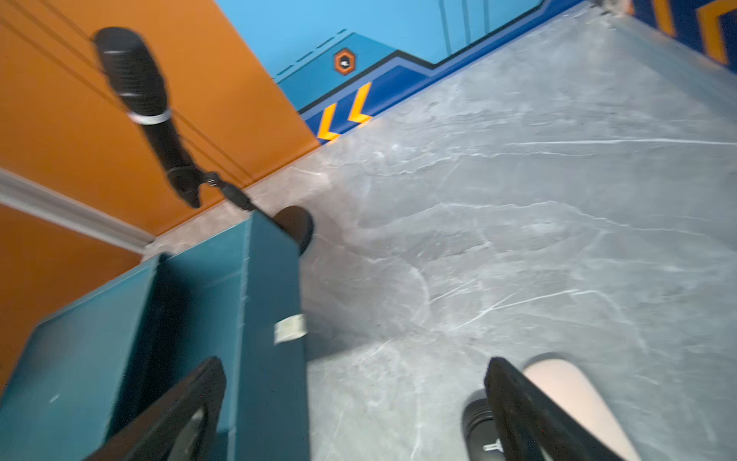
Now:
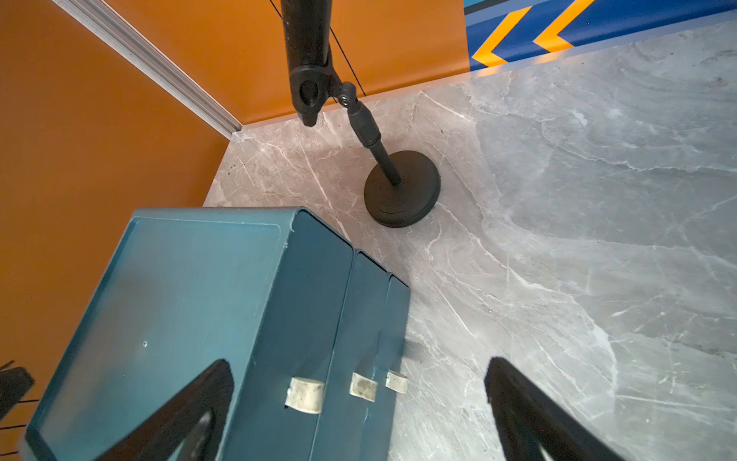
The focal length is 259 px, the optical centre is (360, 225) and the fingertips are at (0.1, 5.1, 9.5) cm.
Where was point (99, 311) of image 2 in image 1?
[11, 398]
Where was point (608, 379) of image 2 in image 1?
[423, 295]
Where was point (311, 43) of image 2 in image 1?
[170, 153]
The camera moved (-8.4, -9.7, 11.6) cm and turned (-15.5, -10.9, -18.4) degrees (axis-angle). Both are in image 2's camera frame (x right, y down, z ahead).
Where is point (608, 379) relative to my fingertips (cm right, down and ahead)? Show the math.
Same point in image 1: (423, 295)
Lens distortion: small
Corrected for the turn = (423, 295) rotated by (15.5, 10.9, 18.4) degrees = (458, 250)
Disparity in x = 458 - 608 = -150 px
Pixels from centre = 458 - 360 = 98 px
Depth = (focal length * move right - pixels from centre * move ahead) / disparity = (259 * (-8.4) - 98 * 11.6) / (-150) = (-2175.6 - 1136.8) / (-150) = -3312.4 / (-150) = 22.1 cm
Right of the camera: about 21.2 cm
Down from the camera: about 12.3 cm
Offset = (right, down, depth) - fingertips = (21.2, 12.3, 22.1) - (0.1, 5.1, 9.5) = (21.1, 7.2, 12.6) cm
Would closing now pinch that exact spot? no
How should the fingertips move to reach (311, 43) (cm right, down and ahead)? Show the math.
Same point in image 1: (170, 153)
Lens distortion: small
Corrected for the turn = (170, 153) rotated by (15.5, 10.9, 18.4) degrees = (259, 30)
Disparity in x = 259 - 311 = -52 px
Pixels from centre = 259 - 360 = -101 px
Depth = (focal length * move right - pixels from centre * move ahead) / disparity = (259 * (-8.4) - (-101) * 11.6) / (-52) = (-2175.6 - (-1171.6)) / (-52) = -1004 / (-52) = 19.3 cm
Right of the camera: about -3.7 cm
Down from the camera: about -12.6 cm
Offset = (right, down, depth) - fingertips = (-3.7, -12.6, 19.3) - (0.1, 5.1, 9.5) = (-3.8, -17.7, 9.8) cm
Would closing now pinch that exact spot? no
